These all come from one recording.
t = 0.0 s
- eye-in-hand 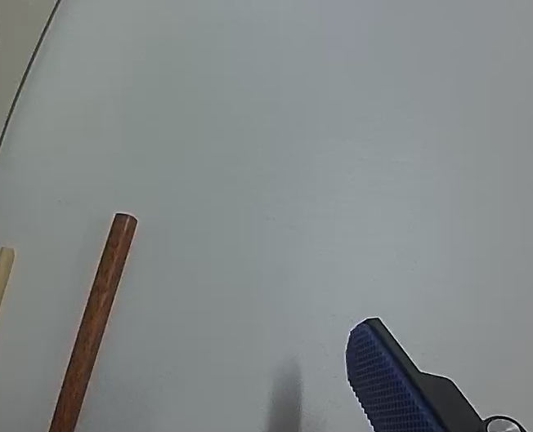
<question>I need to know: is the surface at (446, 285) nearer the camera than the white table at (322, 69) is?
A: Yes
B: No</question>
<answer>A</answer>
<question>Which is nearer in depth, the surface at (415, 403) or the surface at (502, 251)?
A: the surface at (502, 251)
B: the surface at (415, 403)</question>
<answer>B</answer>
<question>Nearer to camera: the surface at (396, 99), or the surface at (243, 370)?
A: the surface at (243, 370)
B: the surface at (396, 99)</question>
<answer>A</answer>
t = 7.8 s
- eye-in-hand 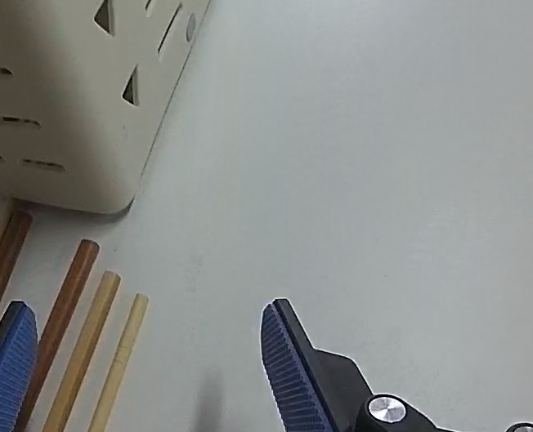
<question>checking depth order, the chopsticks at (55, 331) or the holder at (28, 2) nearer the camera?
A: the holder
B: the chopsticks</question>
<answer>A</answer>
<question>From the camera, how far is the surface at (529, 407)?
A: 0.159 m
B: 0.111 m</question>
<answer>A</answer>
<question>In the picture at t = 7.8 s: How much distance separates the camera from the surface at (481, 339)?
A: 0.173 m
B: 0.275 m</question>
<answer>A</answer>
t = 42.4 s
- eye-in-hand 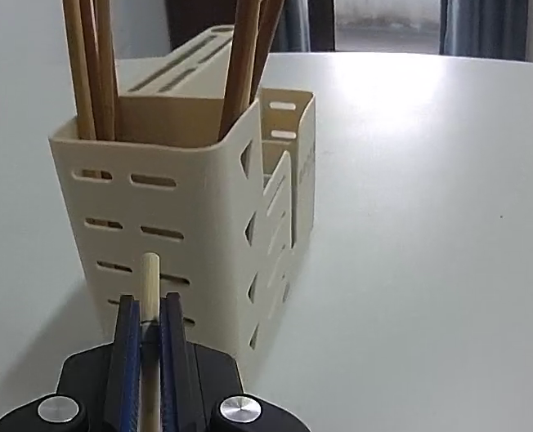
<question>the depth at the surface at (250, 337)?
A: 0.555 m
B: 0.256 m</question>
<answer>B</answer>
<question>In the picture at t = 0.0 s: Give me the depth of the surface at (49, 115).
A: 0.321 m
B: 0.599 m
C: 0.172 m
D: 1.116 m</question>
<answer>C</answer>
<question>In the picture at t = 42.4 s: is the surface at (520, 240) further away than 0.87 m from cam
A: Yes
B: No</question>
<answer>B</answer>
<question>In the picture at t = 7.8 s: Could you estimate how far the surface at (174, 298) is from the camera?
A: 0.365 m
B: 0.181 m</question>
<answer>B</answer>
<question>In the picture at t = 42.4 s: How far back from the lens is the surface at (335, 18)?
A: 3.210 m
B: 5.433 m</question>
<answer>A</answer>
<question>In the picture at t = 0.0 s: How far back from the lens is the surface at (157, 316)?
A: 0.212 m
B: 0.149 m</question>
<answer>B</answer>
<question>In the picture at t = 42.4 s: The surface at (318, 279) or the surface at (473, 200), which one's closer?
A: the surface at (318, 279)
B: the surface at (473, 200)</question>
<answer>A</answer>
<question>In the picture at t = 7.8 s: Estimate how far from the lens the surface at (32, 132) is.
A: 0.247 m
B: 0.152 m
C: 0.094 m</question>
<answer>B</answer>
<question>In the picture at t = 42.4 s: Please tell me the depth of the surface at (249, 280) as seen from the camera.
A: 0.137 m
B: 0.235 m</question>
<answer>B</answer>
